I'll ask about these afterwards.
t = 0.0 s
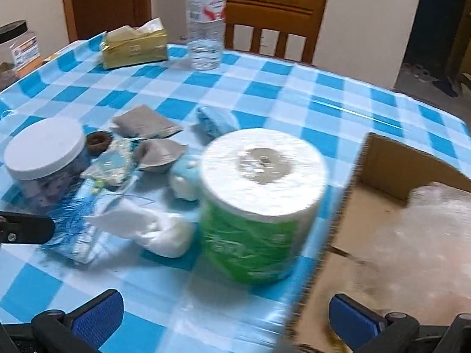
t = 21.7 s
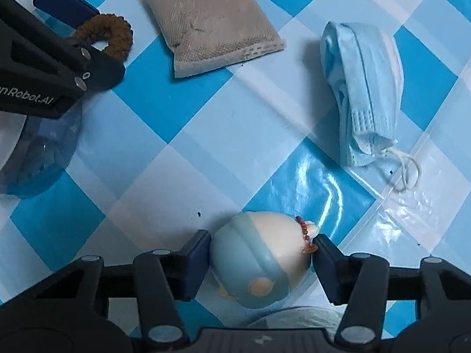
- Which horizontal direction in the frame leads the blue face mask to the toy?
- Left.
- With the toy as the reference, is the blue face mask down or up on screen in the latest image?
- Up.
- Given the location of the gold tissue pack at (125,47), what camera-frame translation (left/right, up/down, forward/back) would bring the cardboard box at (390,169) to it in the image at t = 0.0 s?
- Left by 378 mm, up by 277 mm, forward by 209 mm.
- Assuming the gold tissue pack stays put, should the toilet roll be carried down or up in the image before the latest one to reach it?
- Up.
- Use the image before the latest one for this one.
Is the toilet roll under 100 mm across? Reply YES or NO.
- YES.
